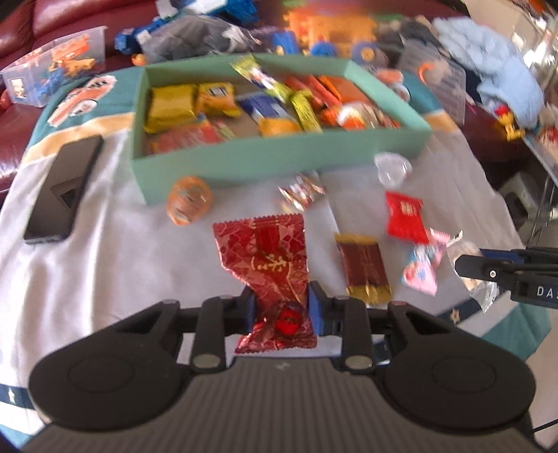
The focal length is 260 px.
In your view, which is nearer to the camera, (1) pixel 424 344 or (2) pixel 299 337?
(1) pixel 424 344

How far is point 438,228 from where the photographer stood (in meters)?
0.279

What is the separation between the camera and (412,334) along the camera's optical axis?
2.71 inches

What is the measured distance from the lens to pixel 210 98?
318mm

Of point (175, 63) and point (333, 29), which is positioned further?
point (333, 29)

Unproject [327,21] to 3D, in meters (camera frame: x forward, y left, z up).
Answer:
(0.470, -0.109, 0.481)

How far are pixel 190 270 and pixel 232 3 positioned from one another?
791 mm

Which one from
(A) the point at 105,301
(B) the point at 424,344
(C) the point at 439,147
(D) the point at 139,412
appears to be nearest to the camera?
(D) the point at 139,412

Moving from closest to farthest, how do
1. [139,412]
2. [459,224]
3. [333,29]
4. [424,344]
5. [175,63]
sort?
[139,412]
[424,344]
[459,224]
[175,63]
[333,29]

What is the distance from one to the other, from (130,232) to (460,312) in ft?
1.131

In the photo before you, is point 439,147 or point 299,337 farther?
point 439,147

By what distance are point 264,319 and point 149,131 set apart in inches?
10.87

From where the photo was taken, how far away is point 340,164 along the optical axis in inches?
11.89

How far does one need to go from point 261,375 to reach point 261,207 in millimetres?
207

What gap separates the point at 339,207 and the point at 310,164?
0.188 feet

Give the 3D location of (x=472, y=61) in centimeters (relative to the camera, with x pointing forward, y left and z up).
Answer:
(74.4, -84.8, 72.1)

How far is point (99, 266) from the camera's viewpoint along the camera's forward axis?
7.50 inches

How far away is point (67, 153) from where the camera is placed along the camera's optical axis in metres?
0.253

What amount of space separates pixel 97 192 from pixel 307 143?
235 millimetres

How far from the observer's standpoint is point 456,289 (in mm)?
234

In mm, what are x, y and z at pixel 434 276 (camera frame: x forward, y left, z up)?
(225, -154, -54)

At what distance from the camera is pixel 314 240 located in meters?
0.243

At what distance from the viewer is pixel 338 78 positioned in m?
0.420
